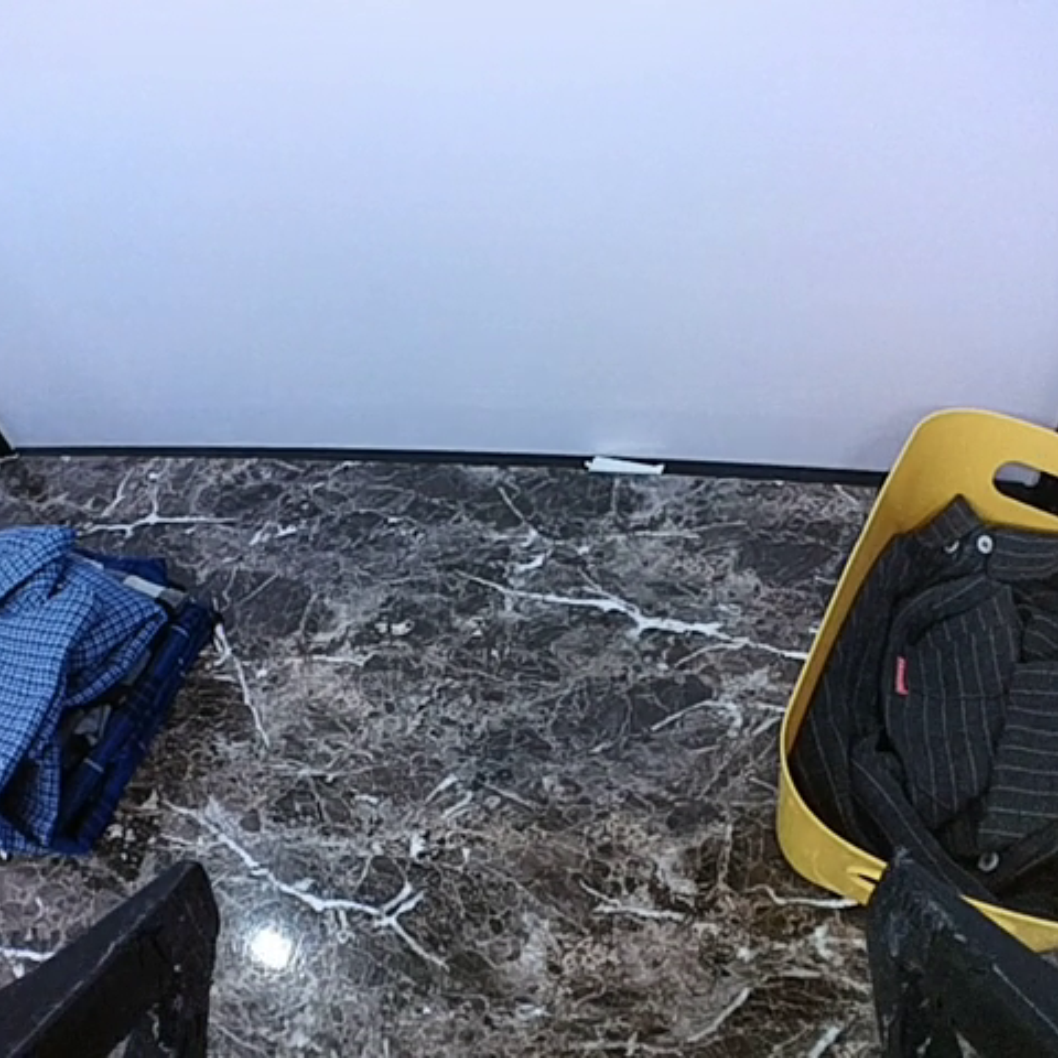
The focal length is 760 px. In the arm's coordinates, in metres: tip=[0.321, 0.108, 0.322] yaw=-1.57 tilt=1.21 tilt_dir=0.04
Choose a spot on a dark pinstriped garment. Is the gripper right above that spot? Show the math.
Dark pinstriped garment: pixel (992, 710)
Spot straight below the gripper: (613, 1056)
Offset right in the image ~ 0.217 m
Offset up in the image ~ 0.145 m
Image right, in the arm's axes = (cos(yaw), sin(yaw)) = (cos(-1.57), sin(-1.57)) = (0.001, -1.000)
Image up, in the arm's axes = (-sin(yaw), cos(yaw)) = (1.000, 0.001)
Move = offset right * image right + offset up * image up = 0.217 * (0.001, -1.000) + 0.145 * (1.000, 0.001) = (0.145, -0.217) m
Target = tip + move = (0.321, 0.108) + (0.145, -0.217) = (0.466, -0.109) m
Distance to move = sqrt(0.145**2 + (-0.217)**2) = 0.261 m
Lined up (within 0.02 m)? 0.261 >= 0.02, so no
